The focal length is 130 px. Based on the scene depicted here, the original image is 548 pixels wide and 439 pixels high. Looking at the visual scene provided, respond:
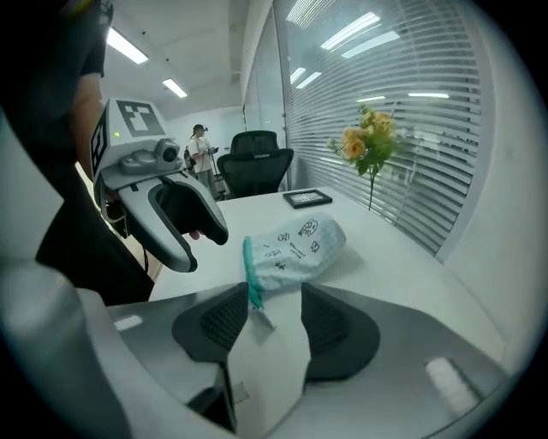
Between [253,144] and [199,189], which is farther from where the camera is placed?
[253,144]

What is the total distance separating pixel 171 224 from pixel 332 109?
2.295 ft

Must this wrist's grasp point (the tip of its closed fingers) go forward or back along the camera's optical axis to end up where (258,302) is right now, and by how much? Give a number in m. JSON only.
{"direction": "forward", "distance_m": 0.061}

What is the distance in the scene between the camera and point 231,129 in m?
4.051

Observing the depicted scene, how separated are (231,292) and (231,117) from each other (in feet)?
17.989

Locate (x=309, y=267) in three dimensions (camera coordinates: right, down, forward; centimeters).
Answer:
(5.4, 7.8, 19.2)

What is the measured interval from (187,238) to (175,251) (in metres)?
0.292

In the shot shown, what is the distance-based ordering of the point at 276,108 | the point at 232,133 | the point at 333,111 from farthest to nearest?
the point at 232,133 → the point at 276,108 → the point at 333,111

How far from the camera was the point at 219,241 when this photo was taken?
14.8 centimetres

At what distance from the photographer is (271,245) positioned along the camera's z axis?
258 mm

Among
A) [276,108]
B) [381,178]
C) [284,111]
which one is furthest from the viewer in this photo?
[276,108]

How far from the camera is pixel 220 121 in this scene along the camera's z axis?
12.643 feet

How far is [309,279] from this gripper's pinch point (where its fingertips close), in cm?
11.9

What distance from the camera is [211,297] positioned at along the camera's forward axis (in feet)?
0.230

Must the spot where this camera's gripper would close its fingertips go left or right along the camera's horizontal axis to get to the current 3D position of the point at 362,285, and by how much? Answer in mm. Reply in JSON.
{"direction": "right", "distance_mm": 151}

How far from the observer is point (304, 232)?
243mm

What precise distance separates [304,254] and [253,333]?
14.2cm

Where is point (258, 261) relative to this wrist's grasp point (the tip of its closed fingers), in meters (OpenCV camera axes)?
(-0.023, 0.025, 0.114)

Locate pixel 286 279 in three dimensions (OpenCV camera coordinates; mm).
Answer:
(18, 96, 188)

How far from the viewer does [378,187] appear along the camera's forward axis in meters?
0.352

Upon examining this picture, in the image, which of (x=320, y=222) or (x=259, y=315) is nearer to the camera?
(x=259, y=315)

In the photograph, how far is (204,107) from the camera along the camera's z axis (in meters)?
3.475

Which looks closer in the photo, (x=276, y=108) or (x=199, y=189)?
(x=199, y=189)

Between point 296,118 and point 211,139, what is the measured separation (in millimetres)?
4699

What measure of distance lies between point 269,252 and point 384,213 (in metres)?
0.393

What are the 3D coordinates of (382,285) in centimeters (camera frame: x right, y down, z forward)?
(18.2, 11.4, 16.9)

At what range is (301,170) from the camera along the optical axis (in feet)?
2.971
